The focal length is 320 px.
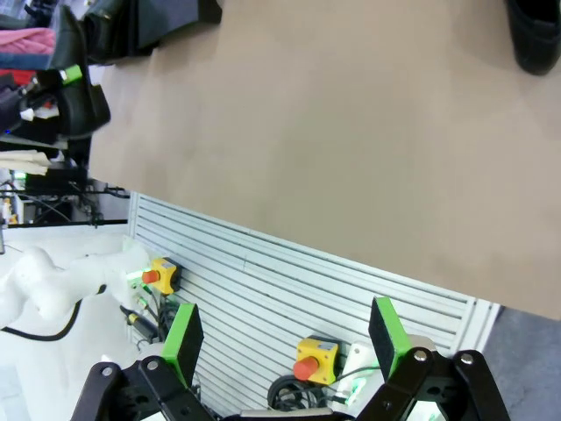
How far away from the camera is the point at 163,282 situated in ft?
2.655

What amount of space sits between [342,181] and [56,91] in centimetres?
48.5

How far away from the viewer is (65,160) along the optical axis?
295.2cm

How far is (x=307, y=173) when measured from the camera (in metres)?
0.471

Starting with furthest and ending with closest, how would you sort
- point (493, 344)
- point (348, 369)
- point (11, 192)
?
point (11, 192) > point (493, 344) > point (348, 369)

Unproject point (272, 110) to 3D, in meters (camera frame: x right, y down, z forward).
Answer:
(-0.013, -0.173, 0.500)

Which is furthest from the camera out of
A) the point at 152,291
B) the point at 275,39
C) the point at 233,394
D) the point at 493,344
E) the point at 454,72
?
the point at 493,344

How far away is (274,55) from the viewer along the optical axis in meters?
0.492

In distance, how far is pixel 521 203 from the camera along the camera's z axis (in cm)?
30.8

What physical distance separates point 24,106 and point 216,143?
355 mm

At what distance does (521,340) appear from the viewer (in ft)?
3.130

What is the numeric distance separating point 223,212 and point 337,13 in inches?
15.47

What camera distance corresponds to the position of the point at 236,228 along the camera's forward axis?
0.732m

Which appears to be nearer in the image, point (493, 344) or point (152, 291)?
point (152, 291)

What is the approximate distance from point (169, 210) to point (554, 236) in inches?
34.61

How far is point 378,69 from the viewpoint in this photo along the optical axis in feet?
1.312

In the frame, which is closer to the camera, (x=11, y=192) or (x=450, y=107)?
(x=450, y=107)

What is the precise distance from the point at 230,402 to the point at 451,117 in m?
0.850

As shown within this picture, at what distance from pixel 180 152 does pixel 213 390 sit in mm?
662

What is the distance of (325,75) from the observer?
17.53 inches

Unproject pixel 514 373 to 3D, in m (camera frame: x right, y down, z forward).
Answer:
(0.982, 0.654, 0.952)

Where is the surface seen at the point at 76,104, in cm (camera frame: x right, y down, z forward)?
(-34.8, -19.1, 44.2)
